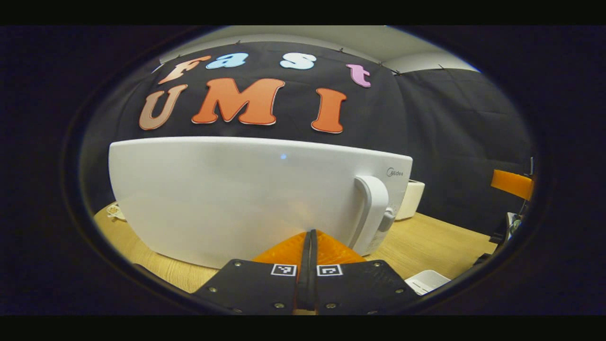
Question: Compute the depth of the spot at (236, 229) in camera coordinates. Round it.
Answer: 14 centimeters

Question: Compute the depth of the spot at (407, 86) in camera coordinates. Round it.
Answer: 61 centimeters

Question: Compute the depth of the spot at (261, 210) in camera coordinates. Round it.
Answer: 13 centimeters

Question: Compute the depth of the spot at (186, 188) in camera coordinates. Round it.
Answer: 11 centimeters

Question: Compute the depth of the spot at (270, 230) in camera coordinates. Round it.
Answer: 14 centimeters

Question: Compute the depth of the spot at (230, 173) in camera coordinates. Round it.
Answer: 12 centimeters

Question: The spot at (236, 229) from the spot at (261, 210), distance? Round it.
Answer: 4 centimeters

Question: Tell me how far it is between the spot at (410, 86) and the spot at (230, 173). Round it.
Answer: 105 centimeters

